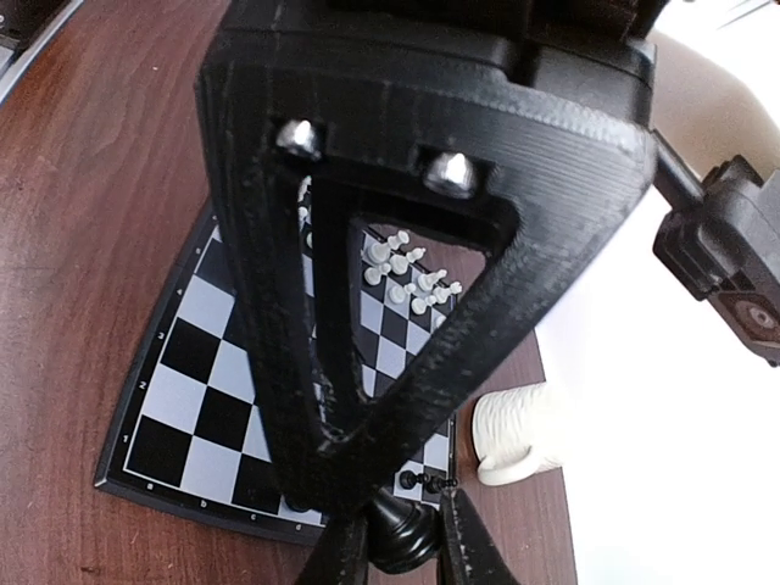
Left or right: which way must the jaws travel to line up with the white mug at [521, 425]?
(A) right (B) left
A

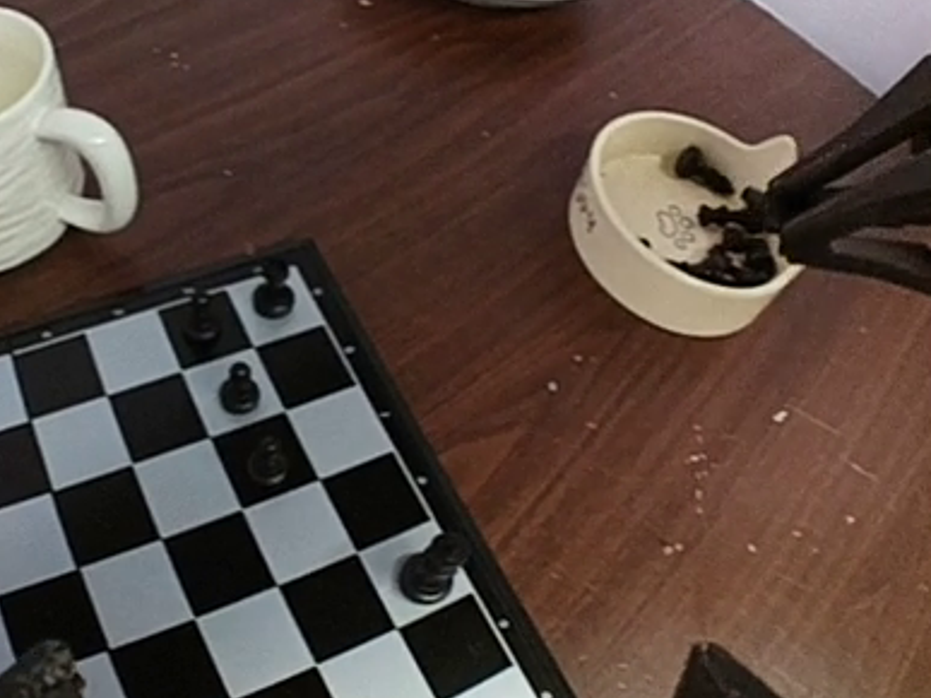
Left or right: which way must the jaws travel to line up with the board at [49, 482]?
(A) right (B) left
B

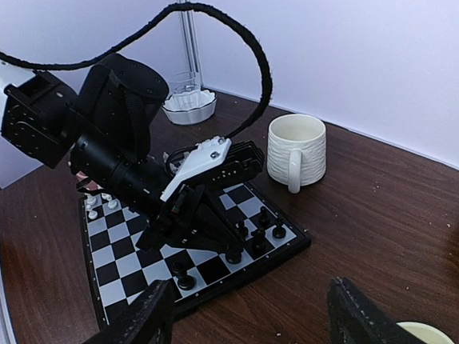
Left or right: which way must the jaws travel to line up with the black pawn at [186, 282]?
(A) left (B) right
A

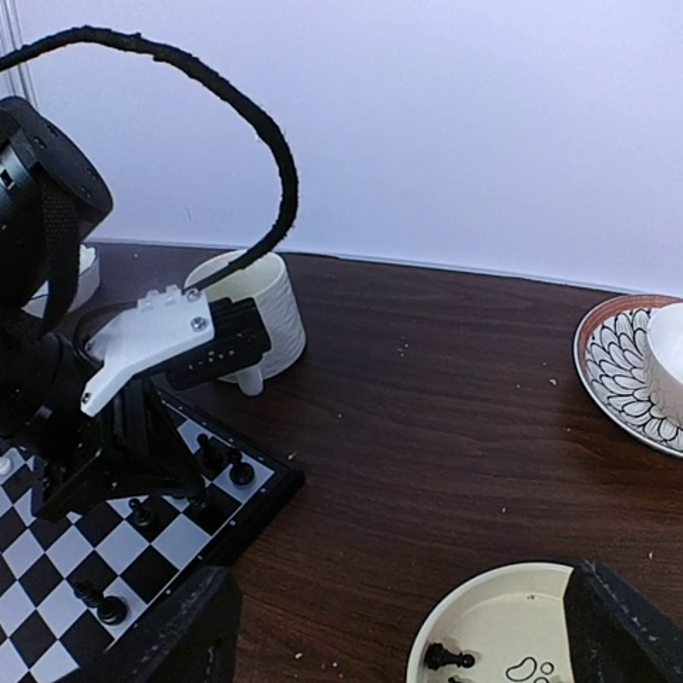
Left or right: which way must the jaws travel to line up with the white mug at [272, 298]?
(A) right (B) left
B

